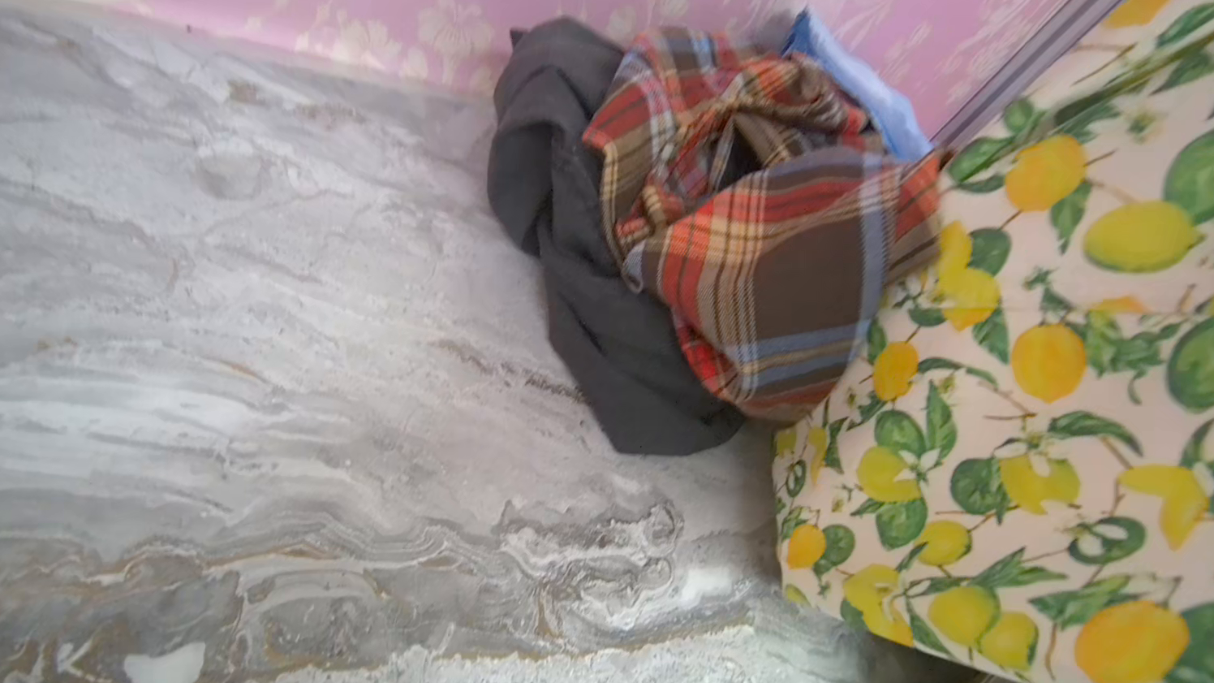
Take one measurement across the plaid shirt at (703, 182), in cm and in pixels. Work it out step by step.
True size ≈ 15.1 cm
Opposite edges: (602, 106), (874, 310)
Size in the image = √((874 − 602)² + (310 − 106)²) = 340 px
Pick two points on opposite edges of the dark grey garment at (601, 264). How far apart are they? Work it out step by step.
True size ≈ 23.5 cm
Opposite edges: (525, 31), (663, 454)
Size in the image = √((663 − 525)² + (454 − 31)²) = 445 px
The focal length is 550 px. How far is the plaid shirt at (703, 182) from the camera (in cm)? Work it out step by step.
Distance = focal length × true size / size in the image = 550 × 15.1 / 340 = 24.4 cm
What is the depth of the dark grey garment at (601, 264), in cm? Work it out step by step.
Distance = focal length × true size / size in the image = 550 × 23.5 / 445 = 29.0 cm
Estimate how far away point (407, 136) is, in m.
0.348
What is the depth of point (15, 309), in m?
0.209
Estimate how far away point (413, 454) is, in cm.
25.4
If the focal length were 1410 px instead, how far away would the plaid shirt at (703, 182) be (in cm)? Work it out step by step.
Distance = focal length × true size / size in the image = 1410 × 15.1 / 340 = 62.6 cm
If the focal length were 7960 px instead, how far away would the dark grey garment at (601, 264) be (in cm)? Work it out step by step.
Distance = focal length × true size / size in the image = 7960 × 23.5 / 445 = 420.4 cm
